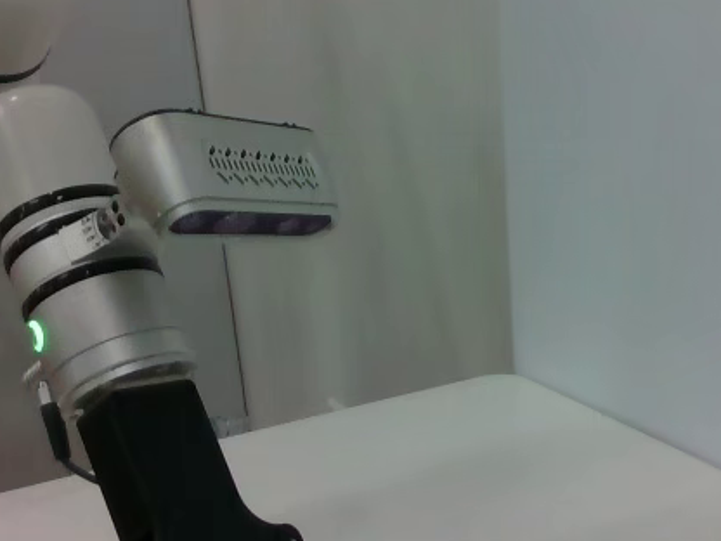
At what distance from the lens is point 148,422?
38.3cm

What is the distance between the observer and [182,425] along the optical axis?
0.391m

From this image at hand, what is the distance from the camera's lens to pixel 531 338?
2.878 feet

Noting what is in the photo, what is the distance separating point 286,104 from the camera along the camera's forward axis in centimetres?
170.4

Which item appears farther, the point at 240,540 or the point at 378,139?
the point at 378,139

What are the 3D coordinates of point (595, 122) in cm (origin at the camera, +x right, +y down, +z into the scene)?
(17.0, -10.7, 75.0)

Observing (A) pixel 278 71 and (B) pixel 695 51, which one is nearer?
(B) pixel 695 51

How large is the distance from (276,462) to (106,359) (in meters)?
0.392

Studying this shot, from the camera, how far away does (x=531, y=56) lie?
81.4cm

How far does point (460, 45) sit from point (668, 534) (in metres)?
0.731

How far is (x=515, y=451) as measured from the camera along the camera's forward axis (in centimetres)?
74.2

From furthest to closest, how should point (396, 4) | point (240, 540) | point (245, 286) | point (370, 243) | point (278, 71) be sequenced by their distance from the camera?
point (245, 286) → point (278, 71) → point (370, 243) → point (396, 4) → point (240, 540)

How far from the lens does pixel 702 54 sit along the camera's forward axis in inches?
25.17

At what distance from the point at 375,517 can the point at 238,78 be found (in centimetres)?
134.0

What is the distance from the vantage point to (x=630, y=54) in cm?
70.4

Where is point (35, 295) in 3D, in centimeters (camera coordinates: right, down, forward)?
(-11.7, 0.9, 39.4)

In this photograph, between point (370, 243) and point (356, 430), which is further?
point (370, 243)

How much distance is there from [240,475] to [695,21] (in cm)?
42.8

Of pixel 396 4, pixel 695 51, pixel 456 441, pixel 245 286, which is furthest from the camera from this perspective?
pixel 245 286

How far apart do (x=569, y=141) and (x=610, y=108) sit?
0.059 m

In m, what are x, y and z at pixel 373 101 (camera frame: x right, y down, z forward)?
(0.018, -0.229, 1.425)

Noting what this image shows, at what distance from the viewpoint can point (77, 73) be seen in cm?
191.1

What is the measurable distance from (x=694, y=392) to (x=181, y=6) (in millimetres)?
1489
